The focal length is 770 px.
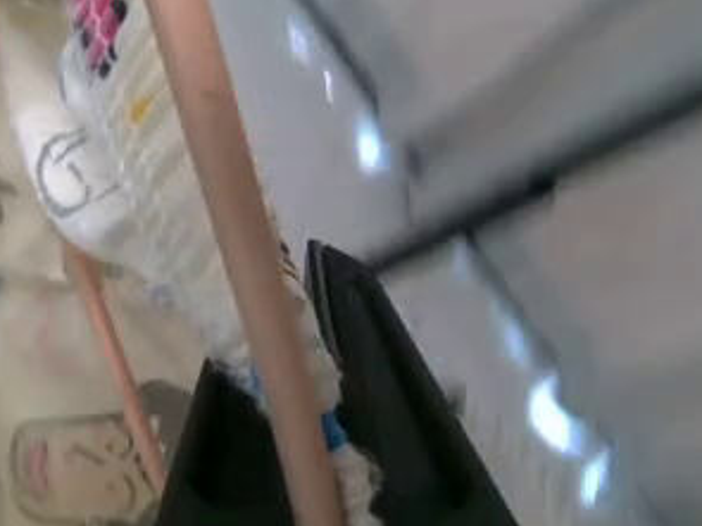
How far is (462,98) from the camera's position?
140.6cm

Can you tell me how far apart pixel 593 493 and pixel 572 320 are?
1.209 ft

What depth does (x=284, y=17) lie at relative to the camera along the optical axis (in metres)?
1.511

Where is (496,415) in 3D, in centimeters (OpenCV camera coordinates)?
(27.0, 29.1, 151.6)

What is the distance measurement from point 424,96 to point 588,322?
0.510m

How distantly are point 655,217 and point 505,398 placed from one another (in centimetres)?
44.7

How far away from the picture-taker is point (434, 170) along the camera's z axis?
1510 mm

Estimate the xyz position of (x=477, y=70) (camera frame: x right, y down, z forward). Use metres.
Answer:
(0.212, -0.333, 1.396)

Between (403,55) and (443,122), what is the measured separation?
16.1 centimetres

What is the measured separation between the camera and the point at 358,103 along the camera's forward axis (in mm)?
1540

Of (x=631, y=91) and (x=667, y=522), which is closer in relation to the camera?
(x=631, y=91)

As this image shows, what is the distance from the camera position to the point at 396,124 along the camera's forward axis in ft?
4.907

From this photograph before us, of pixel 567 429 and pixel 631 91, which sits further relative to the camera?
pixel 567 429

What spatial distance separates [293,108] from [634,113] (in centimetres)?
58.1

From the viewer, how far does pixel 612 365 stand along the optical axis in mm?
1479

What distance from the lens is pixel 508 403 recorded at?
1.540 m

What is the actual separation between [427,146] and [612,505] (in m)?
0.783

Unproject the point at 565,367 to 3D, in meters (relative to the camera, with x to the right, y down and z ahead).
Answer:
(0.404, 0.203, 1.554)

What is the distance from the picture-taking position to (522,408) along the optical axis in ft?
5.119

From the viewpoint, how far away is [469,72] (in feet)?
4.610
